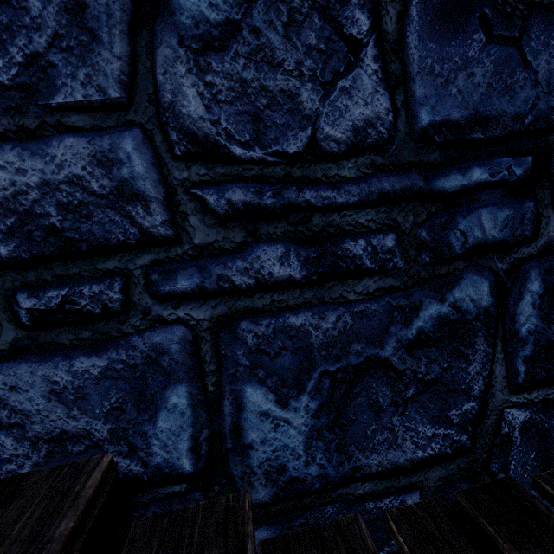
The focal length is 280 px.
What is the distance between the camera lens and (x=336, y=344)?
1.04m

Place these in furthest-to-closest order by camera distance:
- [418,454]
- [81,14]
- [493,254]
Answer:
[418,454] > [493,254] > [81,14]

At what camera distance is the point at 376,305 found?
1.04 meters

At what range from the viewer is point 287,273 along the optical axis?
978 mm

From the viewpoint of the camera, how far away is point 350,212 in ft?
3.22

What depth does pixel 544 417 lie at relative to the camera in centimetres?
124

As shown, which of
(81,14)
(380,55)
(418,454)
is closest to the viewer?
(81,14)

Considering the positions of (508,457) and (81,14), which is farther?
(508,457)

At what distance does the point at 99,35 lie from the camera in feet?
2.63

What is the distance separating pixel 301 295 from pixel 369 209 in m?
0.39

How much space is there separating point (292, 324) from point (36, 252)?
2.78 feet

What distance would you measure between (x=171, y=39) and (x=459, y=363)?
1.53 meters

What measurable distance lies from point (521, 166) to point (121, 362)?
162 cm

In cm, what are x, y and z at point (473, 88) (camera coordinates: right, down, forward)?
(70, -67, 99)

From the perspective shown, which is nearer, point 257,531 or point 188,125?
point 188,125

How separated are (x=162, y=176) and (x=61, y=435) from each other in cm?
94

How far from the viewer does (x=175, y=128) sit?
34.0 inches

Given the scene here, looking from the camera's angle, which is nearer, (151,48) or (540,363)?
(151,48)

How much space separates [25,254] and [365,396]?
4.15 feet

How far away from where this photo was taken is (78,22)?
0.79 metres

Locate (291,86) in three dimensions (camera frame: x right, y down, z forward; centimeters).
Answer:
(5, -61, 90)

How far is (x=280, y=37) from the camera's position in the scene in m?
0.87

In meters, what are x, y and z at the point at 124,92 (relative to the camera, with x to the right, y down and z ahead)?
(-0.46, -0.55, 0.83)
